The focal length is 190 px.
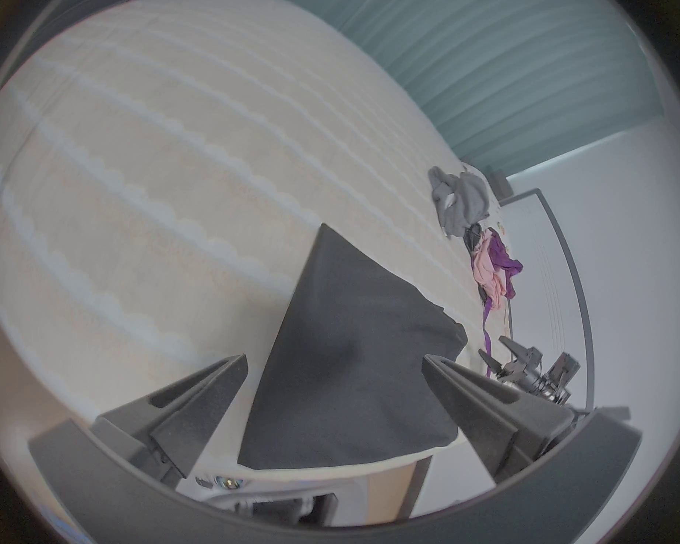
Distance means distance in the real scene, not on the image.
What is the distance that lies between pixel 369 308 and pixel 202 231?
16.7cm

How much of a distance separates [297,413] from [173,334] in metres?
0.107

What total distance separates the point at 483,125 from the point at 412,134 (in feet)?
3.743

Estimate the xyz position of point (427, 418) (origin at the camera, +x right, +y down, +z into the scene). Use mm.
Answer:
(125, 207, 215)

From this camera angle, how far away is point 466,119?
98.8 cm

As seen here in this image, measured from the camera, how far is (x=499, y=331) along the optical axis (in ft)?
2.164

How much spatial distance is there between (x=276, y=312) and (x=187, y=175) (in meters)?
0.139

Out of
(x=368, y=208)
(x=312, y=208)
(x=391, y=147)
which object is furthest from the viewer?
(x=391, y=147)

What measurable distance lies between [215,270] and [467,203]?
1.672ft

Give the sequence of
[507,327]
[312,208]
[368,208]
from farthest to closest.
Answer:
[507,327] > [368,208] > [312,208]

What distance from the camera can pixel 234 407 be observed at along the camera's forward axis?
0.110 m

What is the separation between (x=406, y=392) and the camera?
0.655 ft

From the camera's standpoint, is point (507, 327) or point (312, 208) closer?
point (312, 208)

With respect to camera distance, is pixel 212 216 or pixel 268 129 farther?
pixel 268 129

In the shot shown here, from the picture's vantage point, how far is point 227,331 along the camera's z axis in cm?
12.3

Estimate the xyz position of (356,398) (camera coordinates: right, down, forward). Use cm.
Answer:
(1.5, 11.7, 15.8)

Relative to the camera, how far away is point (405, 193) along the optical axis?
33.9 cm

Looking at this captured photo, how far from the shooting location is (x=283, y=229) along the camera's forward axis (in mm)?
169

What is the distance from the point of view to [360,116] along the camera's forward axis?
0.318 m

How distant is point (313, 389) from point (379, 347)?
0.270 ft

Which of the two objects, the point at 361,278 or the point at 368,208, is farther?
the point at 368,208

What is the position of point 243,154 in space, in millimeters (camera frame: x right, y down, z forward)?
(-94, -116, 157)

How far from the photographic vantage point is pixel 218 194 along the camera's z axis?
13.7 cm
